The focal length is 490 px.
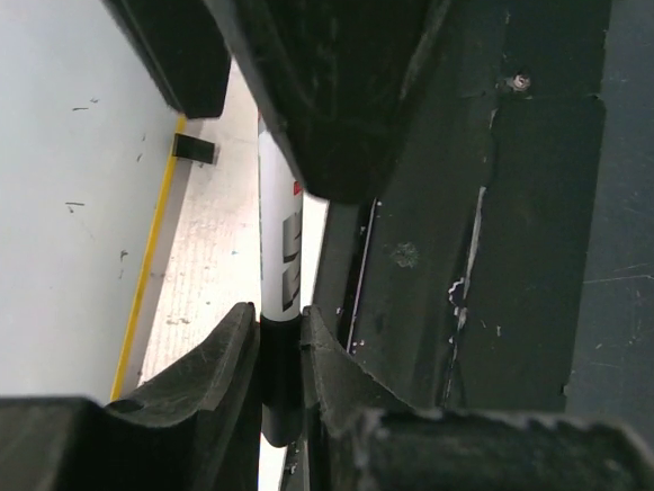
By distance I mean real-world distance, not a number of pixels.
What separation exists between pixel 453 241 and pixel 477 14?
0.15 metres

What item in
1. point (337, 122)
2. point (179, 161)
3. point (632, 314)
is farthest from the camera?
point (632, 314)

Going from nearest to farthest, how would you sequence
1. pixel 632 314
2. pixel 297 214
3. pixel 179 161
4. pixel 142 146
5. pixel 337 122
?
1. pixel 337 122
2. pixel 297 214
3. pixel 142 146
4. pixel 179 161
5. pixel 632 314

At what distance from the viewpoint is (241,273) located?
295mm

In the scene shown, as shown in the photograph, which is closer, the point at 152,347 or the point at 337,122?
the point at 337,122

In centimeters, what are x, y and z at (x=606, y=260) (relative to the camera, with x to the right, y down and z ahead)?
(17.1, 1.0, 30.8)

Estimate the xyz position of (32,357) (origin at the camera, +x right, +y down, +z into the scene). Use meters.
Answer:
(-0.139, 0.053, 0.218)

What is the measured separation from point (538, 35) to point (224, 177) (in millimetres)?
220

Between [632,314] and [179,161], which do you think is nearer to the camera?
[179,161]

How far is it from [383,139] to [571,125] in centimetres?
29.3

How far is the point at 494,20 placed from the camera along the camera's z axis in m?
0.32

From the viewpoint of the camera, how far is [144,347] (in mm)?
284

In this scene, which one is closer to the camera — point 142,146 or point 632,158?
point 142,146

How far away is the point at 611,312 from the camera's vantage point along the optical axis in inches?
12.01

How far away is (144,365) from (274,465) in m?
0.10

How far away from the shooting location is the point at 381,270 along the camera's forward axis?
0.988 feet

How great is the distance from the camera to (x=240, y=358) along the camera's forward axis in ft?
0.32

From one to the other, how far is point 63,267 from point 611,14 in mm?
362

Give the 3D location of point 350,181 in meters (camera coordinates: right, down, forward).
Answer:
(0.003, -0.009, 0.070)

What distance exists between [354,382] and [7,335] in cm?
19.1

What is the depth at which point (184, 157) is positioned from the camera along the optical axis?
276 millimetres

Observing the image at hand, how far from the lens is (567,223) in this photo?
12.18 inches

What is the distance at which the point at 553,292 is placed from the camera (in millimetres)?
304
